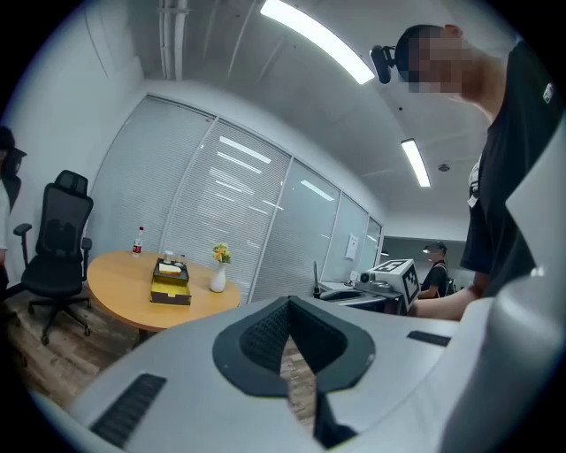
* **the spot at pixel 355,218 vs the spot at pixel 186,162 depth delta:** 132 cm
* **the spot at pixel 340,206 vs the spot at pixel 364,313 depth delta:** 216 cm
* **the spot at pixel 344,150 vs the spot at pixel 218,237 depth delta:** 90 cm
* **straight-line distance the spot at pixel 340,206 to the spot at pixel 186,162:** 232 cm
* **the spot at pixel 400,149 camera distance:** 178 cm
